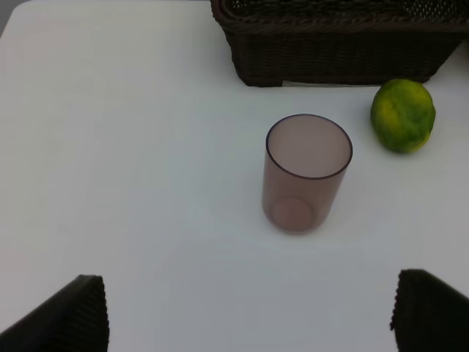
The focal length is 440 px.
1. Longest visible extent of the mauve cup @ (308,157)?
10.5 centimeters, roughly.
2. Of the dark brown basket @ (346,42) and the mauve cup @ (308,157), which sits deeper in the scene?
The dark brown basket lies farther out.
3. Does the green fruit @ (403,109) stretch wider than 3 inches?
nope
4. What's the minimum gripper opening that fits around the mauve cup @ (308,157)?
I'd put it at 6.2 centimeters.
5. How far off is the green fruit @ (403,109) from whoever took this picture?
Estimated at 43.0 centimeters.
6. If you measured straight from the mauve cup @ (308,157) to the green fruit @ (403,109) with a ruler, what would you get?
I'd say 12.7 centimeters.
